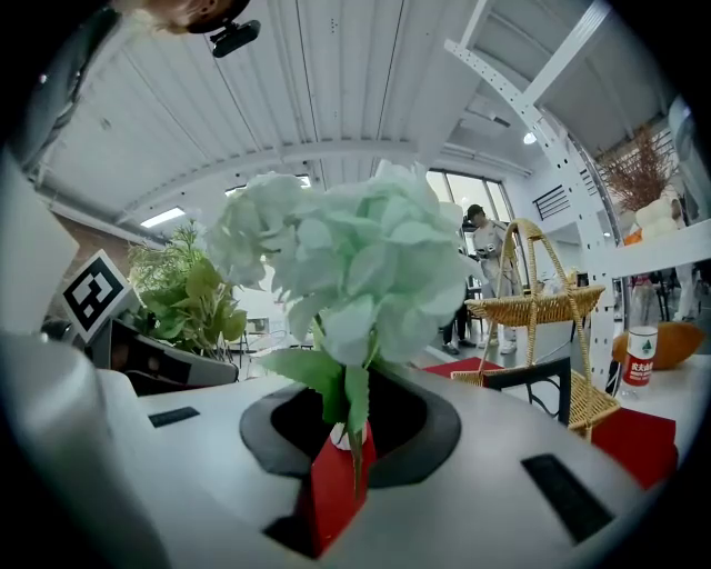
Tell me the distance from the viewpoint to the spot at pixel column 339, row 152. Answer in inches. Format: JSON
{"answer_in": 66.0}
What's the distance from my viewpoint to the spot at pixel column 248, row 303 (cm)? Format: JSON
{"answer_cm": 315.4}
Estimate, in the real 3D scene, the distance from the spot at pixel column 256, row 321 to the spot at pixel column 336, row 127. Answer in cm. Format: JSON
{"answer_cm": 361.5}
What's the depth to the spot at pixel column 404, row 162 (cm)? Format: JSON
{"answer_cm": 189.5}
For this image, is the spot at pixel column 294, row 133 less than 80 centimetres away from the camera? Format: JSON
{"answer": false}
